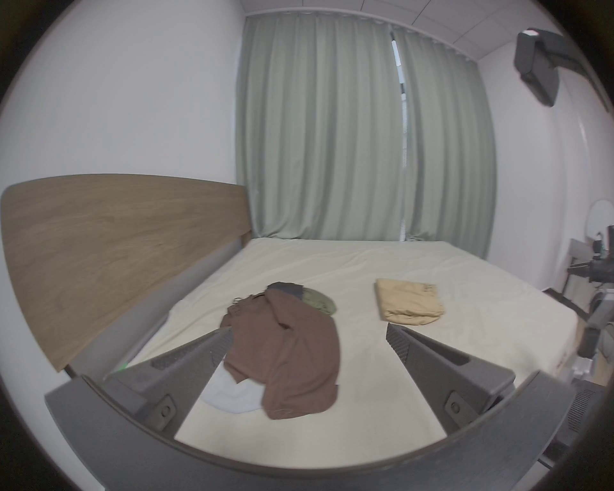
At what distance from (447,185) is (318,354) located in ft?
6.268

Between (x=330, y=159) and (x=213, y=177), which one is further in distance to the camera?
(x=330, y=159)

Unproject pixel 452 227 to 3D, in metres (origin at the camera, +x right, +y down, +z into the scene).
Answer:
(1.581, -0.200, 1.442)

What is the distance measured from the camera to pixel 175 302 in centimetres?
55.3

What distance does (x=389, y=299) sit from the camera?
1.747 feet

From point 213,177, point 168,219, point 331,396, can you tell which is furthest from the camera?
point 213,177

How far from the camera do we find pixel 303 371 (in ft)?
0.963

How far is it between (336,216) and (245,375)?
1.370 metres

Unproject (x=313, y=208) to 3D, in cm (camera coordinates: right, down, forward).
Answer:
(5.6, -32.2, 142.7)

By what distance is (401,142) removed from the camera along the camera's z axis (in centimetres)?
122.6

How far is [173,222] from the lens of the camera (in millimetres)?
551

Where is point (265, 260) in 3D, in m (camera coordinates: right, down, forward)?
(-0.245, 0.088, 0.961)

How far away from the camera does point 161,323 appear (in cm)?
40.2

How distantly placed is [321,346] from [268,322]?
0.145m

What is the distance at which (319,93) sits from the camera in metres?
1.092

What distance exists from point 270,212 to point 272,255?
53.0cm

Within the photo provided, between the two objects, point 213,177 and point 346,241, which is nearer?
point 213,177

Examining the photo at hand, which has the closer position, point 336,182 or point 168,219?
point 168,219

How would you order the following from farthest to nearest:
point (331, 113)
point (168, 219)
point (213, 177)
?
1. point (331, 113)
2. point (213, 177)
3. point (168, 219)

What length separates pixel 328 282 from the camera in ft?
2.426

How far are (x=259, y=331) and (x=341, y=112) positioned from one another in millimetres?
1606

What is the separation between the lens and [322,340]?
39.5cm

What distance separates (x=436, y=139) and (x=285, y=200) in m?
1.569
